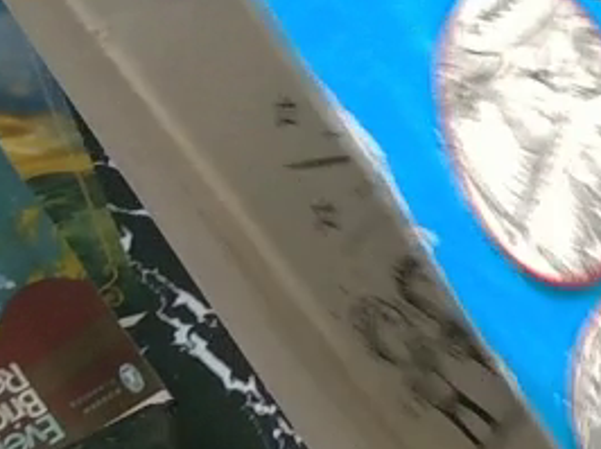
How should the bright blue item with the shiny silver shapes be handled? Hold it by its sides and avoid rubbing or scratching the silver shapes.
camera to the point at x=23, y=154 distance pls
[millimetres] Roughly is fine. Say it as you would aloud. Three hundred seventy-five millimetres.
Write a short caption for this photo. A pale strip with dark handwritten marks runs between a book and a bright blue surface with shiny silver ovals.
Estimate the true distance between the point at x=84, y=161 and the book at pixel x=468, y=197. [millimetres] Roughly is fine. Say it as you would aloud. Two hundred ninety-one millimetres.
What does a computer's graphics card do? It processes images and video so they can be shown on a screen.
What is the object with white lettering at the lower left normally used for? Reading
